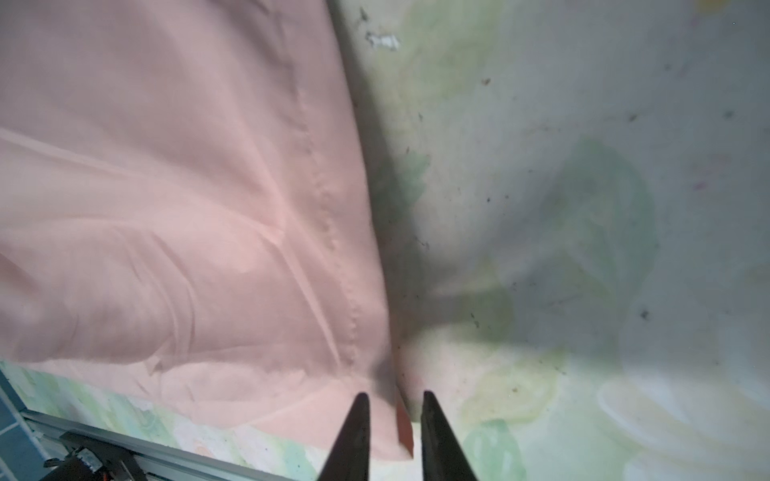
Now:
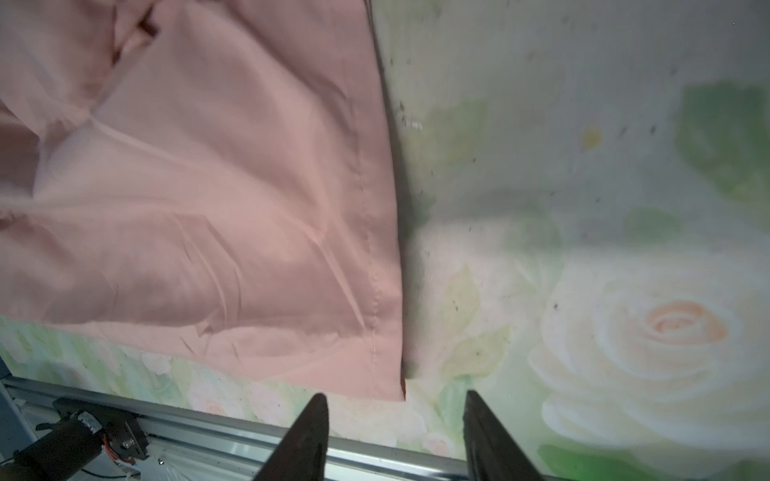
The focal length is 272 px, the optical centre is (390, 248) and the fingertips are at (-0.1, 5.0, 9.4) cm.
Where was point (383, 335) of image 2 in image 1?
[365, 374]
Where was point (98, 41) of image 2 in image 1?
out of view
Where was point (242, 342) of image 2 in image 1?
[195, 382]
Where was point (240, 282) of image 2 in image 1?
[193, 304]
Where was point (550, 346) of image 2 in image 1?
[637, 379]
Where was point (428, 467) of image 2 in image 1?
out of view
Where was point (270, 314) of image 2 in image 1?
[225, 345]
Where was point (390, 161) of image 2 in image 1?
[347, 104]
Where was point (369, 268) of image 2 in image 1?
[339, 274]
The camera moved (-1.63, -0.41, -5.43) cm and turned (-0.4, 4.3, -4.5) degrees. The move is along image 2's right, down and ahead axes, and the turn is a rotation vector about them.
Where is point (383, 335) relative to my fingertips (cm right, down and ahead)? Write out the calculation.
Match in image 1: (365, 374)
Lens distortion: small
With the camera's turn undone = (365, 374) rotated by (0.4, -4.3, 4.5) degrees = (335, 370)
Disparity in x = 335 - 383 = -48 px
Pixels from centre = 335 - 390 = -55 px
Depth = (focal length * move right - pixels from centre * move ahead) / disparity = (272 * (-1.63) - (-55) * (-5.43)) / (-48) = (-443.36 - 298.65) / (-48) = -742.01 / (-48) = 15.5 cm
Right of the camera: about -0.4 cm
Down from the camera: about 4.6 cm
From the fingertips = (right, down, depth) - fingertips = (-0.4, 4.6, 15.5) - (-0.1, 5.0, 9.4) = (-0.3, -0.4, 6.1) cm
Between the fingers? no
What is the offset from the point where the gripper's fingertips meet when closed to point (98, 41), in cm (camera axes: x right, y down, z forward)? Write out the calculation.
Match in image 1: out of view, so can't triangulate
Estimated depth: about 15.2 cm
Right of the camera: about -16.3 cm
Down from the camera: about -10.9 cm
From the fingertips = (right, down, depth) - fingertips = (-16.3, -10.9, 15.2) - (-0.1, 5.0, 9.4) = (-16.2, -15.9, 5.8) cm
Between the fingers? no
